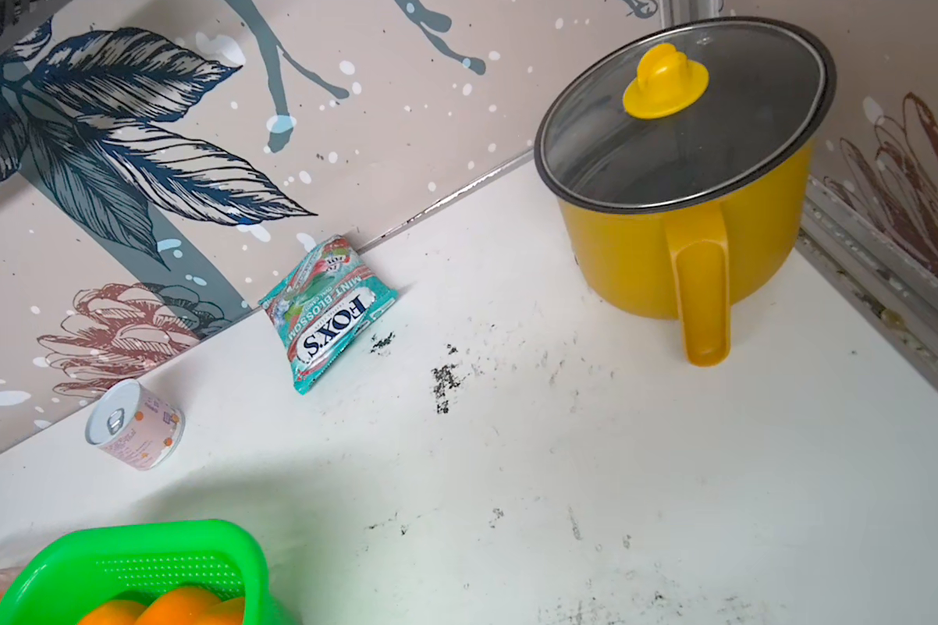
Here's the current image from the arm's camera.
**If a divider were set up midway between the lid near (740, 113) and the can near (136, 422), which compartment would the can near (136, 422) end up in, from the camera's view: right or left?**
left

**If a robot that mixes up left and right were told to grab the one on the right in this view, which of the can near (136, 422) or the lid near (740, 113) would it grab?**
the can

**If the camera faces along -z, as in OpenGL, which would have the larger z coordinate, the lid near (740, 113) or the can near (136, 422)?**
the lid

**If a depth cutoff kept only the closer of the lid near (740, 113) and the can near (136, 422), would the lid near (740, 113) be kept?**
yes

